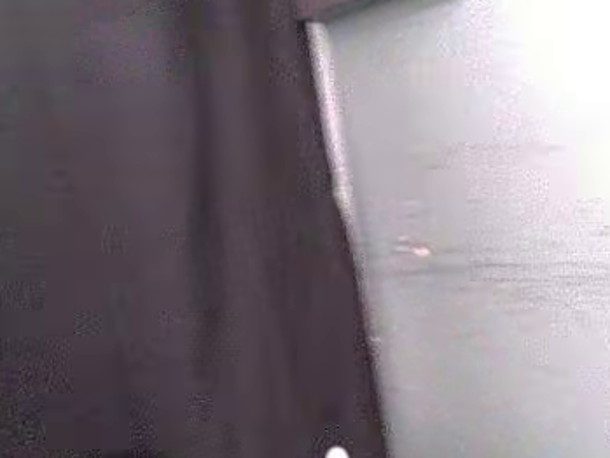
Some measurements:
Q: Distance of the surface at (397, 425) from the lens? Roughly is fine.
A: 90 centimeters.
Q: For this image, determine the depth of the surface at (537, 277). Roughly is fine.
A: 73 centimeters.
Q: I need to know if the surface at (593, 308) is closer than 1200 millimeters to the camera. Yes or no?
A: Yes.
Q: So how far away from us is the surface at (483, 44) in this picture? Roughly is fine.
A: 73 centimeters.
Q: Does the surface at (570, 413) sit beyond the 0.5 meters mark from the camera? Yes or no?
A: Yes.
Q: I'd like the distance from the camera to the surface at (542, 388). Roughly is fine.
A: 75 centimeters.
